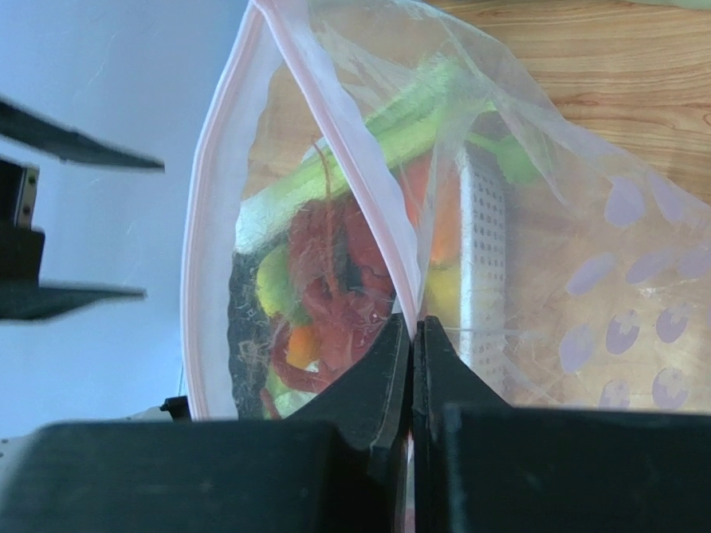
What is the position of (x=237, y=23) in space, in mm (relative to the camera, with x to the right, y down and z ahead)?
(-182, -383, 827)

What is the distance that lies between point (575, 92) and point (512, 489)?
0.429 meters

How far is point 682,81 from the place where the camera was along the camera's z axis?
0.332 meters

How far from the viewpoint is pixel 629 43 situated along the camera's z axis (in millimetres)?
361

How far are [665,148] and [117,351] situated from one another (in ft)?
2.833

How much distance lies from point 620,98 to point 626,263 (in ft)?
0.499

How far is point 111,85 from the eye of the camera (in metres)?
0.766

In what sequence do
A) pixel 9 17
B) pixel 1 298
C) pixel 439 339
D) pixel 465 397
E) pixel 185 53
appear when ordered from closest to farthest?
pixel 465 397 → pixel 439 339 → pixel 1 298 → pixel 9 17 → pixel 185 53

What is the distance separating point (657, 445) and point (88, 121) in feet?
2.821

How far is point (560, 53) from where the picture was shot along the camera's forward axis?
15.94 inches

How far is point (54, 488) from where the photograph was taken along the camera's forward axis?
0.034 m

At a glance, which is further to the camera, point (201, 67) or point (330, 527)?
point (201, 67)

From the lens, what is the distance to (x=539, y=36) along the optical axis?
420 mm

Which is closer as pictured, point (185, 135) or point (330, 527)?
point (330, 527)

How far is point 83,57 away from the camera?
2.413 feet

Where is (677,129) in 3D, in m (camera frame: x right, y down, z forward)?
(0.225, -0.096, 0.334)

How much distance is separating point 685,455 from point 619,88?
0.408 meters

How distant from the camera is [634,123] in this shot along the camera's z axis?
358 millimetres

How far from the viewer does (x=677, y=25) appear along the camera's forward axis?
1.099 feet

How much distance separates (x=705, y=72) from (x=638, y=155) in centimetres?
6.8

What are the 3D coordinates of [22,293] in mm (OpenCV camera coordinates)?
(-188, 15, 313)

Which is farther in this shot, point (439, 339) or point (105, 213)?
point (105, 213)

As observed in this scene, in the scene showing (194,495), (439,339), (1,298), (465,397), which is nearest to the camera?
(194,495)
